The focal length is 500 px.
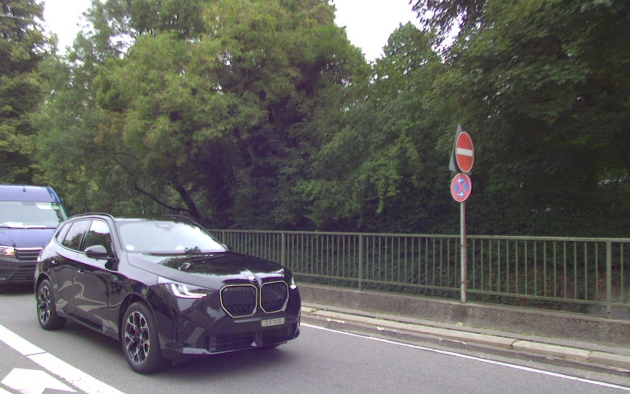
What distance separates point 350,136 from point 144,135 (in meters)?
6.53

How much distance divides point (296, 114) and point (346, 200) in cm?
429

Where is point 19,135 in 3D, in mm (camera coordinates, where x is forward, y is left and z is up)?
(35536, 22273, 4568)

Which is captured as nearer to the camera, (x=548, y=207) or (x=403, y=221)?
(x=548, y=207)

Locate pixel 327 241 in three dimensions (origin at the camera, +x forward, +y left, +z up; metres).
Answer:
(17.27, -0.39, -1.50)

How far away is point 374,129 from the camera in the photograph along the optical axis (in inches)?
561

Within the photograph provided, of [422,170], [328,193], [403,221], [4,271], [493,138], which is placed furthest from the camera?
[328,193]

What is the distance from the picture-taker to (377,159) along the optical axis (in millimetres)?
15672

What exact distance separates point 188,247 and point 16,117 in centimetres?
3642

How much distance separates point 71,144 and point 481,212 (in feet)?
60.3

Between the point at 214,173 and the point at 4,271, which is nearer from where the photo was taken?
the point at 4,271

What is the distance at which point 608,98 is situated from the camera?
14053mm

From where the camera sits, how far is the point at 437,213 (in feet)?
48.3

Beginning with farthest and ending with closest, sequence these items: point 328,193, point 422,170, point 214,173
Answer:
point 214,173
point 328,193
point 422,170

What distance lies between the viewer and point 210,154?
831 inches

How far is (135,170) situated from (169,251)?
16665 mm

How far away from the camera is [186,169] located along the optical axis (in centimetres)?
2558

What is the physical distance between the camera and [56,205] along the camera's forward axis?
1206cm

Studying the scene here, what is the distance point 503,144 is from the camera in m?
11.5

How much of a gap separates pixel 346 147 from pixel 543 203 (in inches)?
232

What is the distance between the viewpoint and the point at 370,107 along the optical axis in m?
13.9

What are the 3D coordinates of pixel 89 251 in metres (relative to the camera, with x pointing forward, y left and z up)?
(5.58, 2.65, -0.63)

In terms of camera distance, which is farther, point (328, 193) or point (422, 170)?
point (328, 193)
